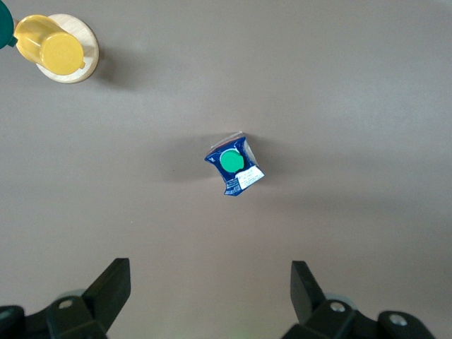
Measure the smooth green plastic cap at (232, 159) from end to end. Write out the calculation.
Real size ~ 3.2 cm
Endpoints: (221, 166), (241, 155)
Apparent size = sqrt((241 - 221)**2 + (166 - 155)**2) = 23 px
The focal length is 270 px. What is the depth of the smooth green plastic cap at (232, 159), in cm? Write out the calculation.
Distance = focal length * real size / apparent size = 270 * 3.2 / 23 = 37.6 cm
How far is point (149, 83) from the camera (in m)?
0.572
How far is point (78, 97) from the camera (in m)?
0.576
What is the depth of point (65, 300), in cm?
10.6
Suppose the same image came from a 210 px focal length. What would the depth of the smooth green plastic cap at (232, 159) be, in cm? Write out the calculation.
Distance = focal length * real size / apparent size = 210 * 3.2 / 23 = 29.2 cm
